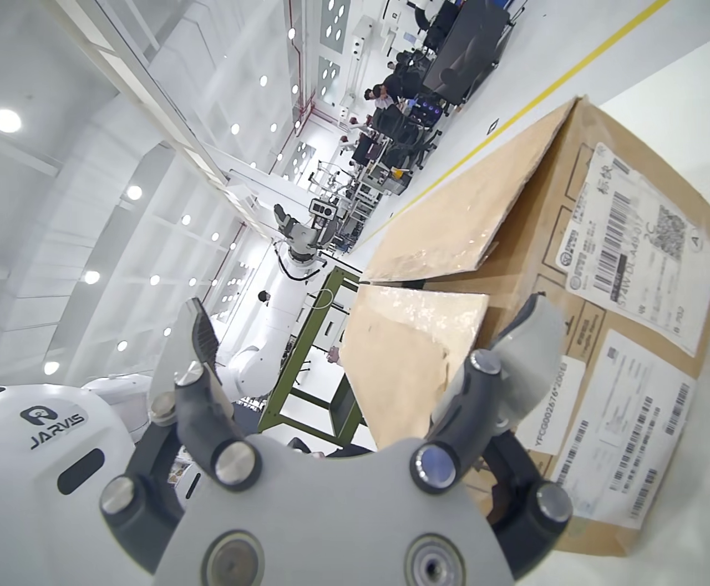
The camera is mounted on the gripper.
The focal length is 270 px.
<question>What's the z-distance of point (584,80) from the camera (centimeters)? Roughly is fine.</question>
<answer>Looks like 130cm.</answer>
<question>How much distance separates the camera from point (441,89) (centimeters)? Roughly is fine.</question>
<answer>Depth: 310cm.</answer>
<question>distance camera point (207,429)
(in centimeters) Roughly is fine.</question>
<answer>It's 6cm away.</answer>
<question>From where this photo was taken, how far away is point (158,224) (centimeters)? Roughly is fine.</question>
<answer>Its depth is about 510cm.</answer>
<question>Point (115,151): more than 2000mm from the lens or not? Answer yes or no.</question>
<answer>Yes.</answer>
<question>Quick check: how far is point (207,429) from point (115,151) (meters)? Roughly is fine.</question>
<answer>About 5.70m, straight-line.</answer>
